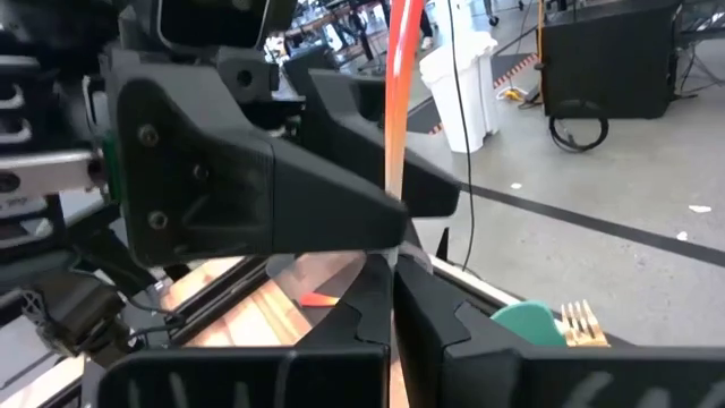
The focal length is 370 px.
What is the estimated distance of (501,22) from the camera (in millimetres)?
4319

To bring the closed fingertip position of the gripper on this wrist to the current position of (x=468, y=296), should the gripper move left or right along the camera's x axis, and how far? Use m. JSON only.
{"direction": "right", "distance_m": 0.111}

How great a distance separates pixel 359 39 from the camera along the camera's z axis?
4709 mm

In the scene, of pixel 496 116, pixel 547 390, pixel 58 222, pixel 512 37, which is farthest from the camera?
pixel 512 37

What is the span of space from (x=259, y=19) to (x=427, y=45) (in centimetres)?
491.1

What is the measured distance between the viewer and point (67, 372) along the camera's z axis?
584 mm

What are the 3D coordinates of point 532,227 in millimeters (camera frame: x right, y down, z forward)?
(775, 97, 1632)

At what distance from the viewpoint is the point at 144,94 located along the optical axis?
9.5 cm

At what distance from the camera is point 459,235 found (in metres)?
1.766

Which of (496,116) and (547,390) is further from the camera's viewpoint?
(496,116)

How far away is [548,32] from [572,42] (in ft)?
0.429

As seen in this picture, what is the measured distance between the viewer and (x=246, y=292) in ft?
1.897

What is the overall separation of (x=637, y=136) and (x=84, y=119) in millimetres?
2331

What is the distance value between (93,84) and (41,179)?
0.104 feet

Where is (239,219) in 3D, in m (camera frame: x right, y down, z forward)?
(-0.035, 0.004, 0.108)

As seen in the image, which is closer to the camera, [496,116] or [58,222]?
[58,222]

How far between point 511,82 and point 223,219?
3.246m

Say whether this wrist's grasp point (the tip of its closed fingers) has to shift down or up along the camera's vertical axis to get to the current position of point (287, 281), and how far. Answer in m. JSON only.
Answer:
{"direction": "down", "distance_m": 0.081}

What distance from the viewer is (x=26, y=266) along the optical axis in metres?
0.103

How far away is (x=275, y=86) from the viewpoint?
0.161 meters

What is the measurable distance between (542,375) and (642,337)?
4.645 ft

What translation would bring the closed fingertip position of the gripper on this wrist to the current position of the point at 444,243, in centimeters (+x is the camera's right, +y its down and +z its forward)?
(20.6, 7.7, 82.7)

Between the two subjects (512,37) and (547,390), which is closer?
(547,390)

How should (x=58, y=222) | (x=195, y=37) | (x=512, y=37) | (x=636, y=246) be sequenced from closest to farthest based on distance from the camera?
(x=58, y=222) < (x=195, y=37) < (x=636, y=246) < (x=512, y=37)

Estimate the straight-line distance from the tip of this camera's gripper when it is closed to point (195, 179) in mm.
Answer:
66

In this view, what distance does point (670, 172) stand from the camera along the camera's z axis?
1589 mm

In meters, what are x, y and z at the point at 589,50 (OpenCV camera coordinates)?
(1.183, -0.797, 1.867)
